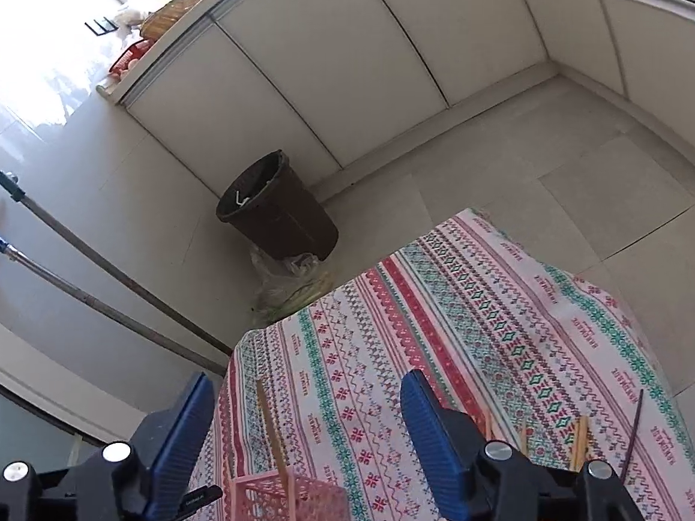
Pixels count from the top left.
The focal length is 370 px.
Operator: To pick up the dark bin, how wide is it across? Use a full sentence.
Robot: From the image, the width of the dark bin is estimated at 212 mm.
Operator: How far off is the dark bin from whoever took this picture? Use a full sentence.
Robot: The depth of the dark bin is 974 mm.
Operator: Say the depth of the pink lattice holder. Use a full sentence.
Robot: Looking through the camera, the pink lattice holder is about 285 mm away.
